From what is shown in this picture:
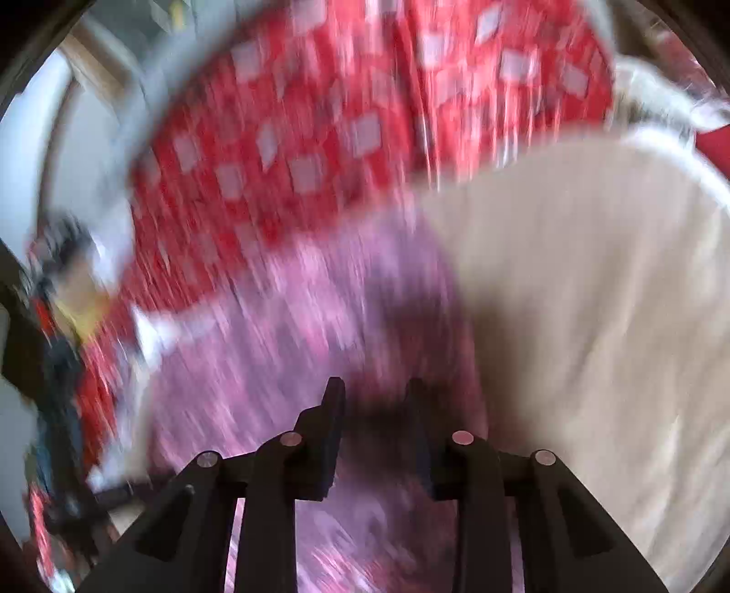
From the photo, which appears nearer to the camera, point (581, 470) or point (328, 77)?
point (581, 470)

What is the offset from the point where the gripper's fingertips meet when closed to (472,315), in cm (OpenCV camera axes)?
(6.1, -3.4, 3.0)

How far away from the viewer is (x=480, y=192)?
8.25 inches

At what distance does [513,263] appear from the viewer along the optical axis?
16.1 centimetres

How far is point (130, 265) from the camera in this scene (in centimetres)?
42.6

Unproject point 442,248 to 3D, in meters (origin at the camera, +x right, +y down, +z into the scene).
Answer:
(0.054, -0.046, 0.197)

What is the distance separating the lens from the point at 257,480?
0.063 m

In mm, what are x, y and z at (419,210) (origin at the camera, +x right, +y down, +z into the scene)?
(44, -88, 232)

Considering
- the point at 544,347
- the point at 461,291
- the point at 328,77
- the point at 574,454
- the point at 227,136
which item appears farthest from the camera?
the point at 227,136

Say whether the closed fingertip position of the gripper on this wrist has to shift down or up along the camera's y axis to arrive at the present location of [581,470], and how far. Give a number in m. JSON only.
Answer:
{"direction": "down", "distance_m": 0.036}

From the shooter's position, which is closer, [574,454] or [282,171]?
[574,454]

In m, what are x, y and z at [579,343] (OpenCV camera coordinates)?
(0.109, 0.017, 0.115)

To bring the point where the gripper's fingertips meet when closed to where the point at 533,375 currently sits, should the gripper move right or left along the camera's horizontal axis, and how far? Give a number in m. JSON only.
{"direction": "right", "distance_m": 0.083}

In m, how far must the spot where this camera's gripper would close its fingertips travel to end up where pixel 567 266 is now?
0.136

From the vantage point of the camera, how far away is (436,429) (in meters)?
0.085

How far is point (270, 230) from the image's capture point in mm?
373

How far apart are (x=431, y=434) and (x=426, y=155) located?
304 mm

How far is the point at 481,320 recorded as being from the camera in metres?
0.154

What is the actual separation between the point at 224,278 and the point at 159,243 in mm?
145

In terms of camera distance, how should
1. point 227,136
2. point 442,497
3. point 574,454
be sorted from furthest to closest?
point 227,136 → point 574,454 → point 442,497

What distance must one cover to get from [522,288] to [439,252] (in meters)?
0.068

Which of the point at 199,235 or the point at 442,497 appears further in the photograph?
the point at 199,235

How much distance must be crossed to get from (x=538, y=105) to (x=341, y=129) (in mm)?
236

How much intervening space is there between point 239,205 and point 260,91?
0.164 meters

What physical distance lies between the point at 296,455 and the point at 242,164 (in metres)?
0.344

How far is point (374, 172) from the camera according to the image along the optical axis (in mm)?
308

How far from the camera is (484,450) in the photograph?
0.071m
